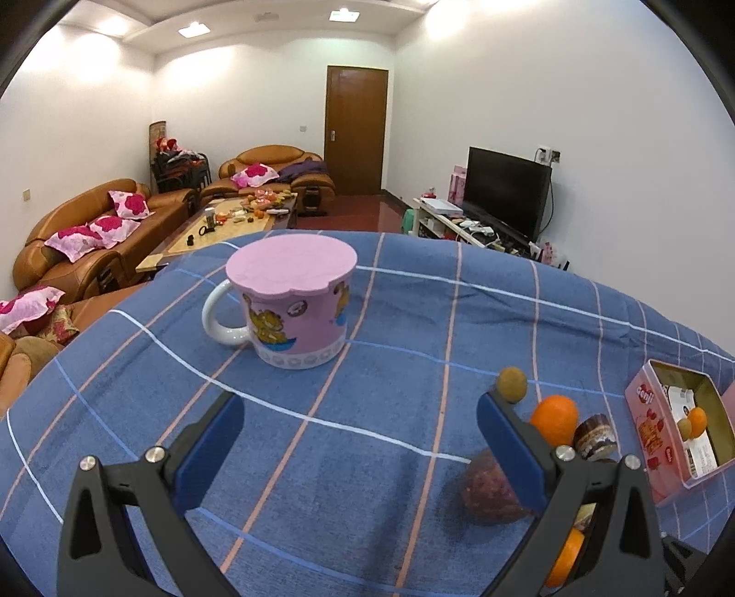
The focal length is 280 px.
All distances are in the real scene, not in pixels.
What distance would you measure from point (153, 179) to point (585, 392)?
453.3 cm

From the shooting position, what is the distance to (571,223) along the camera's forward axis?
1128 mm

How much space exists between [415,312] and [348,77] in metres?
4.343

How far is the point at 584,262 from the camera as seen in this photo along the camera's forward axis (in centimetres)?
108.5

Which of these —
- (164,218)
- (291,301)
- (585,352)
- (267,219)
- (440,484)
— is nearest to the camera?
(440,484)

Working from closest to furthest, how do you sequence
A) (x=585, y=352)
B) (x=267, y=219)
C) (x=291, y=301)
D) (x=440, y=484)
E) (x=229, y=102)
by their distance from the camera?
(x=440, y=484)
(x=291, y=301)
(x=585, y=352)
(x=267, y=219)
(x=229, y=102)

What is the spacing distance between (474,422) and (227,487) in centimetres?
17.2

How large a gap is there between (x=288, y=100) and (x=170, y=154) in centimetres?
177.8

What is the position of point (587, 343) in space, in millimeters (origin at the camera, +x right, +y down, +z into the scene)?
(245, 32, 228)

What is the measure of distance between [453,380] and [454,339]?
0.049m

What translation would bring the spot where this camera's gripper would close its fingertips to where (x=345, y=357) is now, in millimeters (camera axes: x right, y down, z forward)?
(-11, 2, 105)

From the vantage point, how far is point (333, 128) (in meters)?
3.403

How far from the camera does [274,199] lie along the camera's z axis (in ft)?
5.798

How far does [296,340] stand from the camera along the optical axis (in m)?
0.202

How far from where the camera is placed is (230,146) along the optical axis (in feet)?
10.412

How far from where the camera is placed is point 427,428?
0.584 feet

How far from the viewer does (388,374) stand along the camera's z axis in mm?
220

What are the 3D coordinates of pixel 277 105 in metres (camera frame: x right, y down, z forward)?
(-1.141, -2.915, 3.025)

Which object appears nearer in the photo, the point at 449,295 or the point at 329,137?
the point at 449,295

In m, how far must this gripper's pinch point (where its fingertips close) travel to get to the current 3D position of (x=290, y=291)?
0.076

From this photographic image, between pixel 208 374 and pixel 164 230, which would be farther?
pixel 164 230

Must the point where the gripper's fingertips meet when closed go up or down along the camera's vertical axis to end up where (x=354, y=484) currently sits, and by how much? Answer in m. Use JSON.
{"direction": "down", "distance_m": 0.065}

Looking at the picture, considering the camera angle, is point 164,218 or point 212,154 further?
point 212,154

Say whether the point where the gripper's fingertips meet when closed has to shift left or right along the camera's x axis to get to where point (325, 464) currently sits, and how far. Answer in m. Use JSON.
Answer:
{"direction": "left", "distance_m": 0.020}

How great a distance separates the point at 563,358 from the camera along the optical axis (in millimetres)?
228

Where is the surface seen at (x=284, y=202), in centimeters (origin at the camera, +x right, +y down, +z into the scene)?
(-53.9, -80.0, 186.2)

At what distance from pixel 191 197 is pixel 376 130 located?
2.763m
